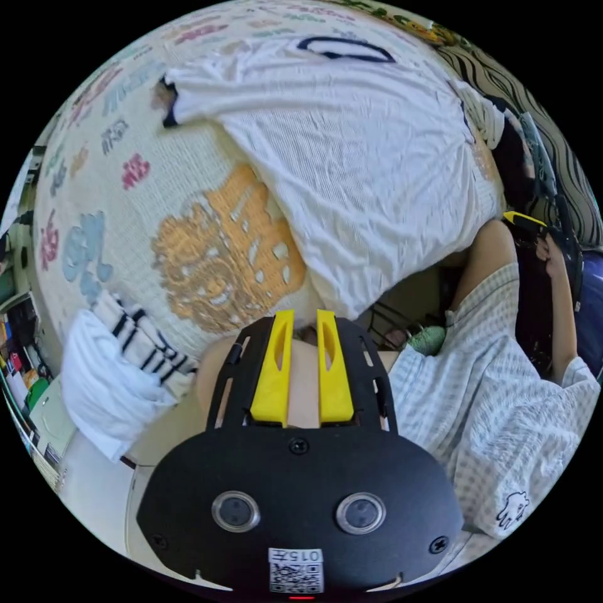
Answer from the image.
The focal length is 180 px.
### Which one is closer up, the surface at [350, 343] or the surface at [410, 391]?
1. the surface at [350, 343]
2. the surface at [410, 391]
1.

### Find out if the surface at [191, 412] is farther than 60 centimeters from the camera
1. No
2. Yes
1.

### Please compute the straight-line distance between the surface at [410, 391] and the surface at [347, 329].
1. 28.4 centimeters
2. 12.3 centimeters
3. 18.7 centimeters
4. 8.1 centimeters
1.

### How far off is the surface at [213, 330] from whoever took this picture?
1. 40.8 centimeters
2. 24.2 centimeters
2.

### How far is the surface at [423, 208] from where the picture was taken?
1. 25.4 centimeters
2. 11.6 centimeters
1.

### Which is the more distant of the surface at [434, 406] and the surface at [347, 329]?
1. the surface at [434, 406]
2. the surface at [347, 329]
1.

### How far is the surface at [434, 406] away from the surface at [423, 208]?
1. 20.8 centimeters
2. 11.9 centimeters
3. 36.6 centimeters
3.

